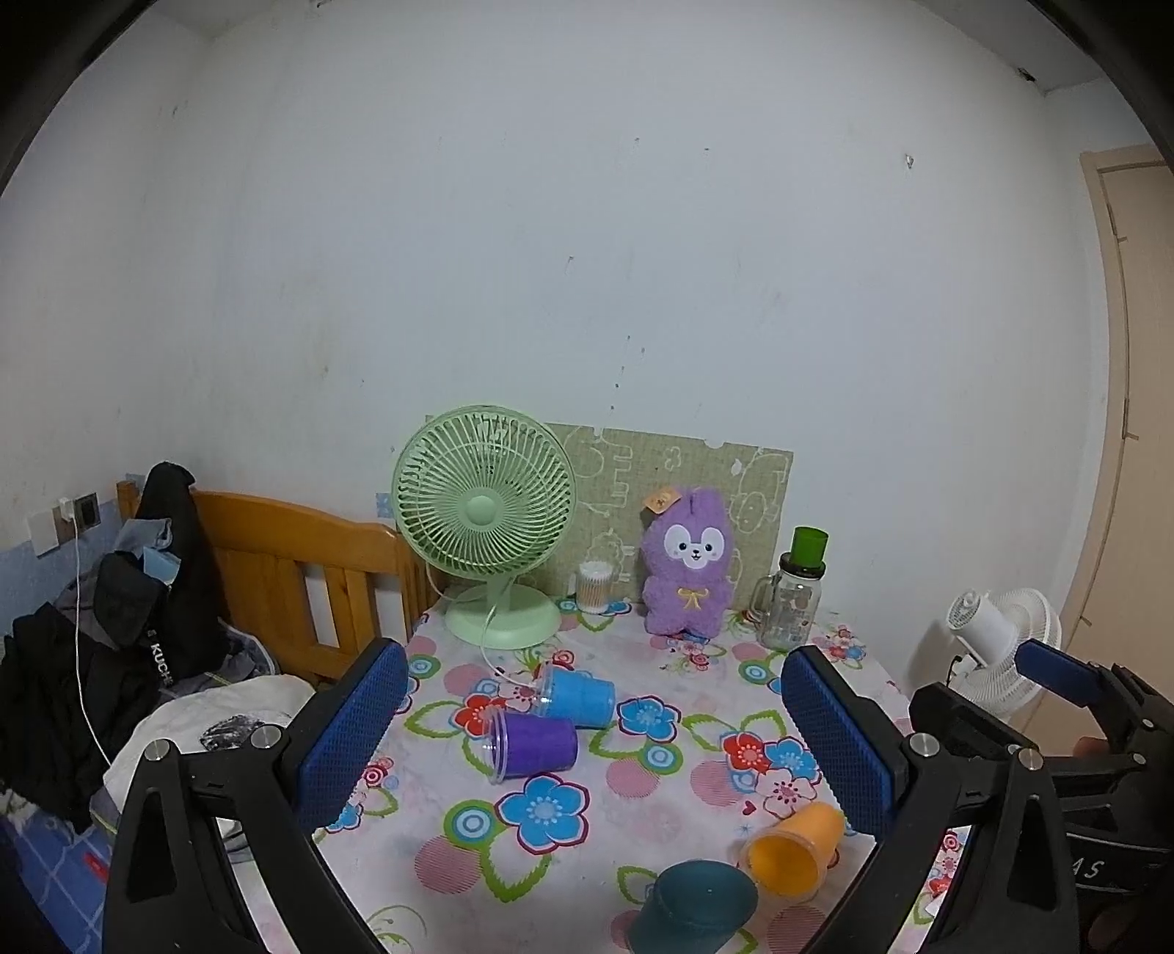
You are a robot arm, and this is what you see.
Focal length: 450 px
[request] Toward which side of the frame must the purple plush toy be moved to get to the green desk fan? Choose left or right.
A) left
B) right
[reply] A
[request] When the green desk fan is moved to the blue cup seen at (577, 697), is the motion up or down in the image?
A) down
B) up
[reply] A
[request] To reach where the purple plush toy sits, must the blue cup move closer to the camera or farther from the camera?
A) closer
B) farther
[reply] B
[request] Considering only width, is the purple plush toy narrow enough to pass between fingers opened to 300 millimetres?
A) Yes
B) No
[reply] A
